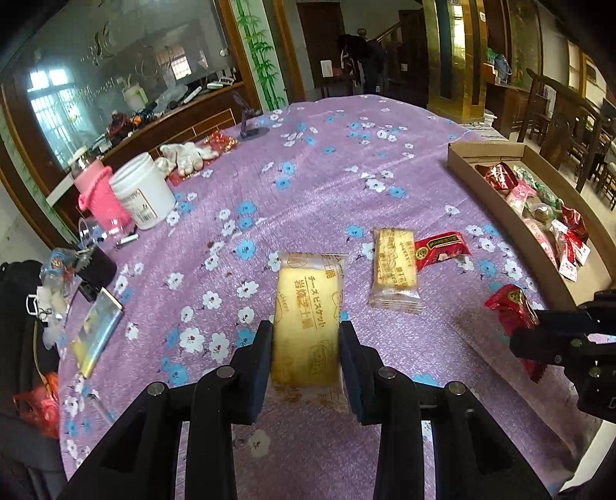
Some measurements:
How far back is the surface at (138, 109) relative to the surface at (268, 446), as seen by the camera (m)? approximately 0.644 meters
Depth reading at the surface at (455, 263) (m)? approximately 0.195 meters
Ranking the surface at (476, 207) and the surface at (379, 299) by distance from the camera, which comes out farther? the surface at (476, 207)
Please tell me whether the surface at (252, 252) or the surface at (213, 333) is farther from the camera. the surface at (252, 252)
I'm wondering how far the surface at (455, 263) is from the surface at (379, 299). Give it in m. approximately 0.089 meters
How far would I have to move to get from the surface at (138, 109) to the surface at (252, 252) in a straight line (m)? approximately 1.230 meters
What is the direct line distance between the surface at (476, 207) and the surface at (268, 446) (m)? approximately 0.333 meters
